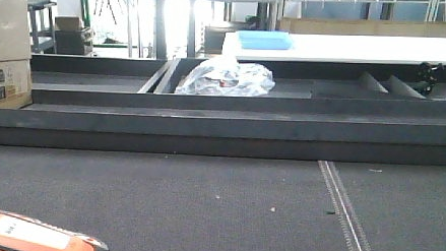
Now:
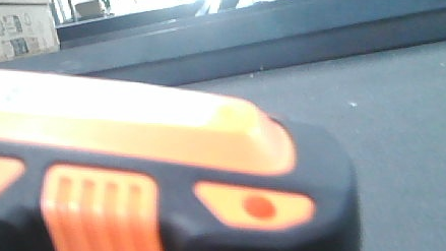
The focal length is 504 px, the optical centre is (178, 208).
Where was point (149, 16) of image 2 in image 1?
[115, 64]
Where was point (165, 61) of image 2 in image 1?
[107, 133]
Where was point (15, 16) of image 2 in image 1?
[1, 70]
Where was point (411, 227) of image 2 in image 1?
out of view
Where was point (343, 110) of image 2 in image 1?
[210, 200]
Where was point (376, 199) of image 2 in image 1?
out of view
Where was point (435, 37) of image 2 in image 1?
[290, 156]
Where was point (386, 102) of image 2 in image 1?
[237, 200]
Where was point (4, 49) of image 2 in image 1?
out of view
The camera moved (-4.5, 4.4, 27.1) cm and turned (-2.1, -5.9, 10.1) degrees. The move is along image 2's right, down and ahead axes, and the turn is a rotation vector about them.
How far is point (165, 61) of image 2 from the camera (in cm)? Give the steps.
Same point in image 1: (107, 133)
Lens distortion: small
Without the rotation = (107, 133) rotated by (2.1, 5.9, -10.1) degrees = (145, 124)
Disparity in y = 124 - 61 = 63 px
Pixels from centre = 124 - 208 = -84 px
Depth = (focal length · move down - pixels from centre · move ahead) / disparity = (504 · 4.4 - (-84) · 27.1) / 63 = (2217.6 - (-2276.4)) / 63 = 4494 / 63 = 71.3 cm
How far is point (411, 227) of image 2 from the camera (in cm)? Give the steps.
Same point in image 1: out of view, so can't triangulate
Estimated depth ≈ 34.1 cm
